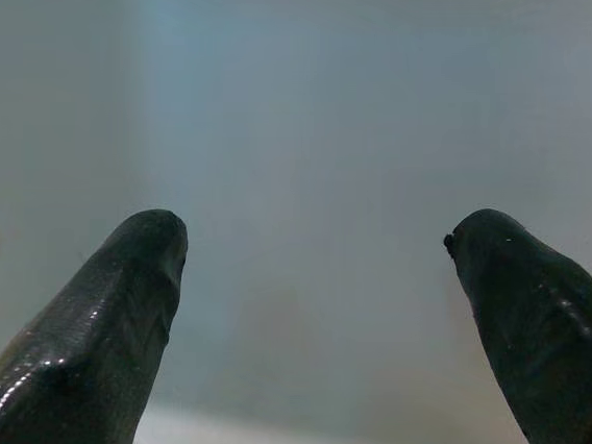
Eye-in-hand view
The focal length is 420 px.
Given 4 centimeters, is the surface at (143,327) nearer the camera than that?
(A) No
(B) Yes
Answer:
(A)
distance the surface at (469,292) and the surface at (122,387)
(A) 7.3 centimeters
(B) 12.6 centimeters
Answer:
(A)
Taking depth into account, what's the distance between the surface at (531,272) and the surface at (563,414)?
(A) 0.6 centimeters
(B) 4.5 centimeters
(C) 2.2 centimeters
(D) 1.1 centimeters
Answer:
(C)
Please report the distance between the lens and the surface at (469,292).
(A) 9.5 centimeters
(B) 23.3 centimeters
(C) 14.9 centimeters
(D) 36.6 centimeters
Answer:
(A)
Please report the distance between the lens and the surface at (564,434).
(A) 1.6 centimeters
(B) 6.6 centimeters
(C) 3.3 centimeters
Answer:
(B)
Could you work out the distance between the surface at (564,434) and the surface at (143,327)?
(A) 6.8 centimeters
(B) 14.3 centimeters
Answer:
(A)
